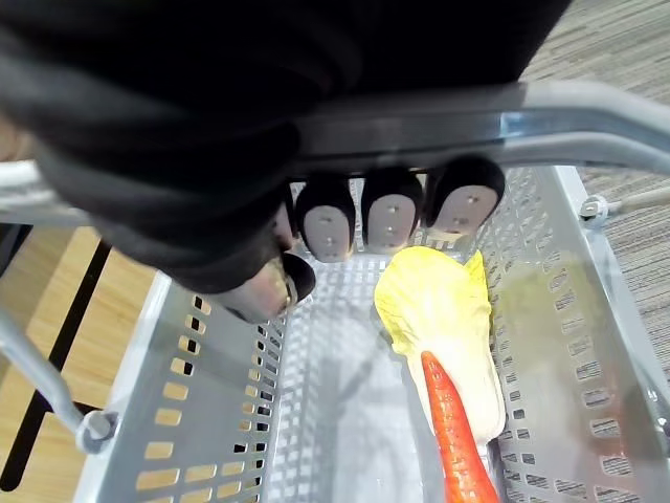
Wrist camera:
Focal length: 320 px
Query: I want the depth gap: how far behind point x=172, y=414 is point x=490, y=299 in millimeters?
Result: 99 mm
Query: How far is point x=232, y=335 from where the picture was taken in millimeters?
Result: 248 mm
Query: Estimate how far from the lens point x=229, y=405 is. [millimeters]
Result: 234 mm
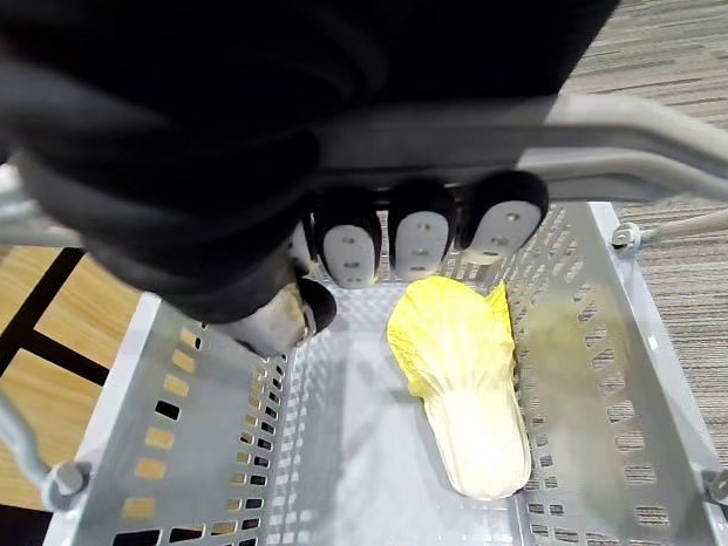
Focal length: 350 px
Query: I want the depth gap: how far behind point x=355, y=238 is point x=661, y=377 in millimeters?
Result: 53 mm
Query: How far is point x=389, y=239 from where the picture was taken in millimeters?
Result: 88 mm
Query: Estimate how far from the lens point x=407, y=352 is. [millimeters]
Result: 295 mm
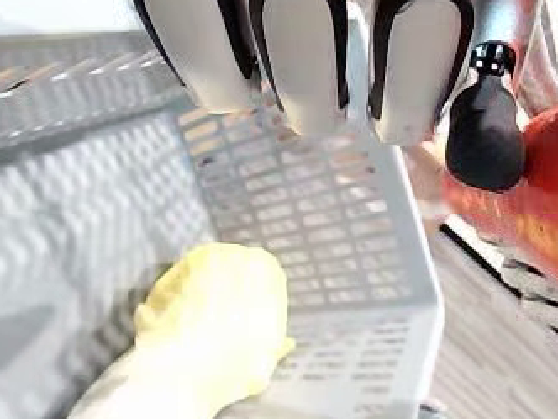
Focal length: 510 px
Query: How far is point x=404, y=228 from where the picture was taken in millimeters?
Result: 344 mm
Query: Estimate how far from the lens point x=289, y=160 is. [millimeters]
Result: 371 mm
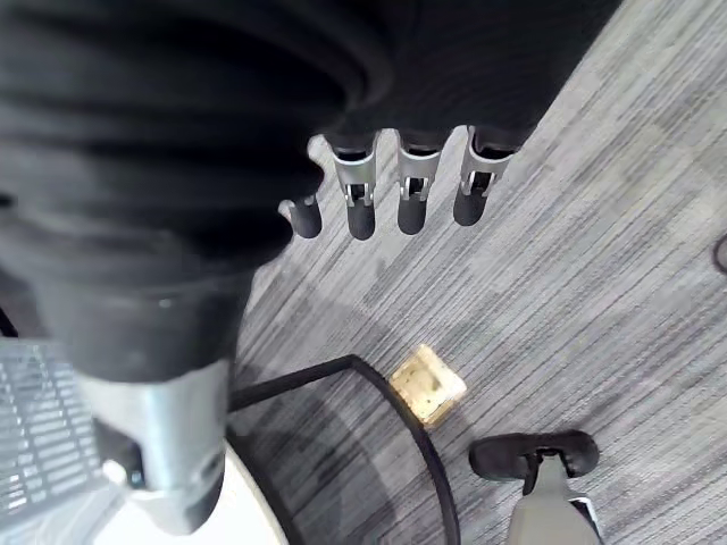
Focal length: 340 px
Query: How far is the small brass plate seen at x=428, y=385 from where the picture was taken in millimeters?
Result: 579 mm
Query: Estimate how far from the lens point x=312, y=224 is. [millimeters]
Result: 179 mm
